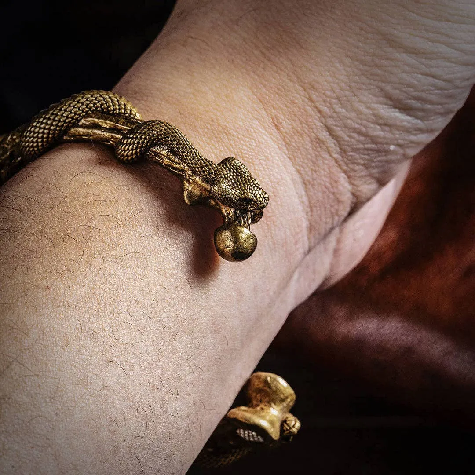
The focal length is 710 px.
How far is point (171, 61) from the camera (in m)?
0.177
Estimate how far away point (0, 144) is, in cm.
16.4
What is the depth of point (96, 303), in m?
0.137
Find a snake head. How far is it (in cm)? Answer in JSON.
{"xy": [239, 191], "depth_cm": 15.0}
